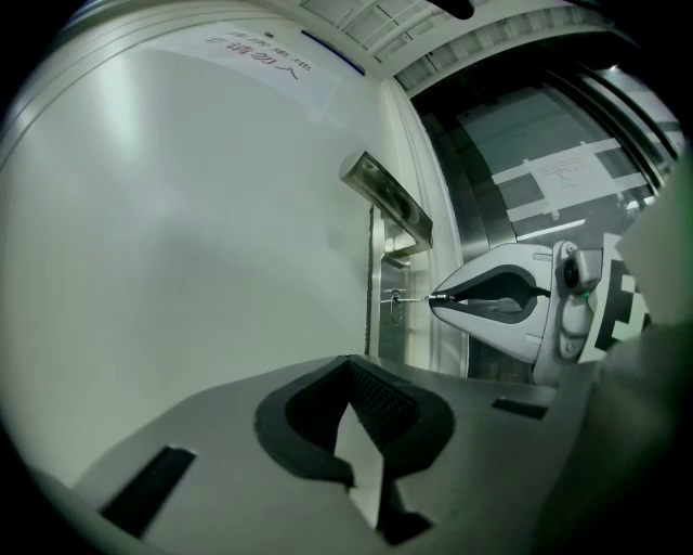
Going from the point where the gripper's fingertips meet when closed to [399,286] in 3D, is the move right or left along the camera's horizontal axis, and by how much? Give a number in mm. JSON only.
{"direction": "right", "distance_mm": 55}

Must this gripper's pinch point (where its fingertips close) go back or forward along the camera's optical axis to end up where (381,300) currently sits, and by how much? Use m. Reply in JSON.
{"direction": "forward", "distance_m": 0.058}

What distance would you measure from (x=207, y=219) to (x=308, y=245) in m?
0.078

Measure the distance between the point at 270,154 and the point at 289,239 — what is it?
0.277ft

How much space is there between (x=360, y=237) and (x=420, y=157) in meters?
0.300

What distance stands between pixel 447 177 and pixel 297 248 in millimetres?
663

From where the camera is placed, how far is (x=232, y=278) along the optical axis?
9.3cm

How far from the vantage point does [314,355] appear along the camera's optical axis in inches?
4.79

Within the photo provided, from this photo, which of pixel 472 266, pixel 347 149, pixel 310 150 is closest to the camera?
pixel 472 266

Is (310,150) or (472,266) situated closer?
(472,266)

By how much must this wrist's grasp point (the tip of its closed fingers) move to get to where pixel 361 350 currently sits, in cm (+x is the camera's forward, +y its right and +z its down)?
(4.4, 0.7, 2.0)

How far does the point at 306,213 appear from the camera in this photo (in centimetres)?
13.8

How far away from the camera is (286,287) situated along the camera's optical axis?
0.384 feet

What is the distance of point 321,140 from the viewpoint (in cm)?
16.4

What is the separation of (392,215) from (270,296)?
113mm

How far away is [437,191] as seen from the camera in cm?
29.1

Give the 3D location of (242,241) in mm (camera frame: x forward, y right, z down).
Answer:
(100, -71, -25)

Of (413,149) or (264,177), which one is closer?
(264,177)

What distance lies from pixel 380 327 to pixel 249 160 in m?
0.195

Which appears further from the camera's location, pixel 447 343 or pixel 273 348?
pixel 447 343

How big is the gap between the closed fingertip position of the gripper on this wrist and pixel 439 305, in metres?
0.088

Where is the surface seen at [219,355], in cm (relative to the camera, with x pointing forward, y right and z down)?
(8.0, -7.7, 4.8)

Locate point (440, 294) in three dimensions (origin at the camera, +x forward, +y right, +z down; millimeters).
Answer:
(140, 88, 16)

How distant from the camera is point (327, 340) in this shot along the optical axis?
132 mm

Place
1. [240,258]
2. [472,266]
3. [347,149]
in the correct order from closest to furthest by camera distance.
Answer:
[240,258], [472,266], [347,149]

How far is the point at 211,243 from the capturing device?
0.087 m

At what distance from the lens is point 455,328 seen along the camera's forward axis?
0.220 metres
